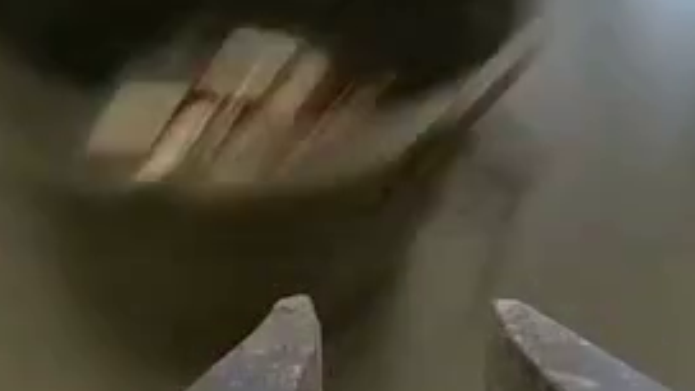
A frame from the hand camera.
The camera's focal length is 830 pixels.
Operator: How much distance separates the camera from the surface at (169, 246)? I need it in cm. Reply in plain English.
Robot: The camera is separated from the surface at (169, 246) by 22.4 centimeters.
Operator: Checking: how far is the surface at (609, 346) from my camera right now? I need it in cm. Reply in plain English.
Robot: The surface at (609, 346) lies at roughly 31.7 centimeters from the camera.
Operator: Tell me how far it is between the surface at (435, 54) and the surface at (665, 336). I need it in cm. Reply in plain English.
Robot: The surface at (435, 54) and the surface at (665, 336) are 13.9 centimeters apart.
